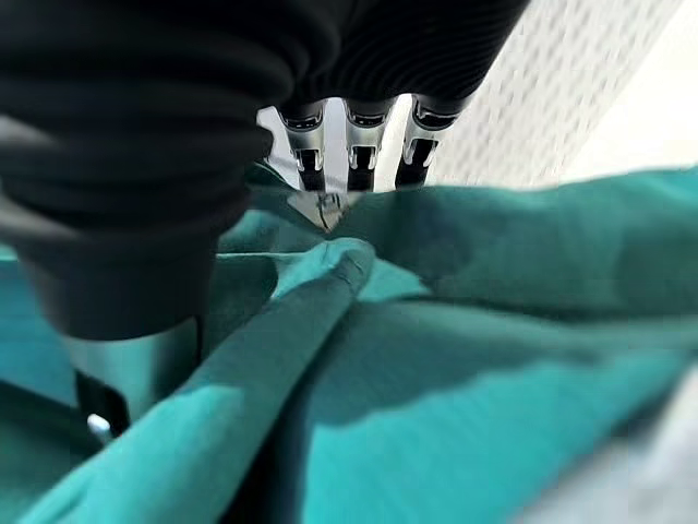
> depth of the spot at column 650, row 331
roughly 7.1 cm
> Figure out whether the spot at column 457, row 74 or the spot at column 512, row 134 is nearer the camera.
the spot at column 457, row 74
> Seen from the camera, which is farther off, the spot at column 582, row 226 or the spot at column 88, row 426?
the spot at column 582, row 226
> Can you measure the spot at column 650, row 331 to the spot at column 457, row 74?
roughly 7.5 cm
